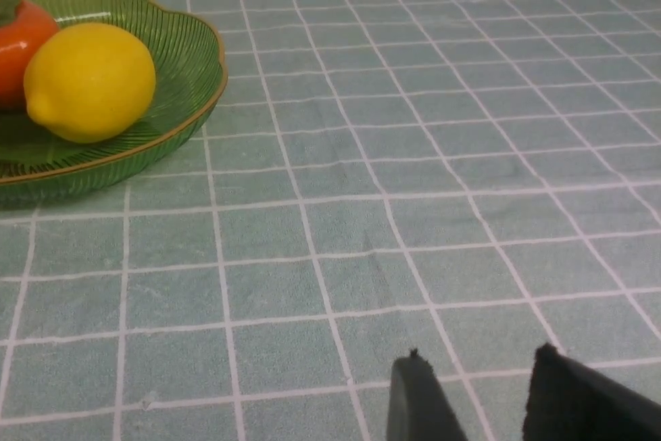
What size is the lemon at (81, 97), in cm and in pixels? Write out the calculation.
True span ≈ 7.6 cm
Edge pixels: (58, 136), (122, 29)
Apparent span = √((122 - 58)² + (136 - 29)²) = 125 px
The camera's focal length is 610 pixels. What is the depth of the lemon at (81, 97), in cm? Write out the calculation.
Depth = focal length × true span / apparent span = 610 × 7.6 / 125 = 37.1 cm
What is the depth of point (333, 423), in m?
0.244
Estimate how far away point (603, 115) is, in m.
0.413
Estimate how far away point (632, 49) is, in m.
0.486
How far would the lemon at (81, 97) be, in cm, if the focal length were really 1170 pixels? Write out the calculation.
Depth = focal length × true span / apparent span = 1170 × 7.6 / 125 = 71.1 cm
